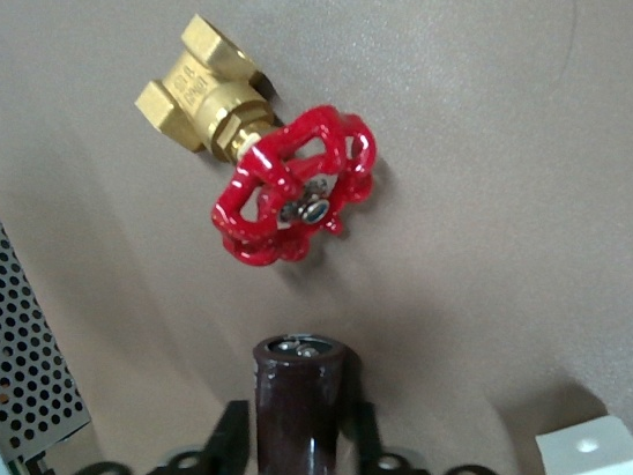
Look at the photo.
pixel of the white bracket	x=589, y=459
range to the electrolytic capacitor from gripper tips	3.1cm
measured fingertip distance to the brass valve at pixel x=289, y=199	9.7cm
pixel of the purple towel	not in this picture
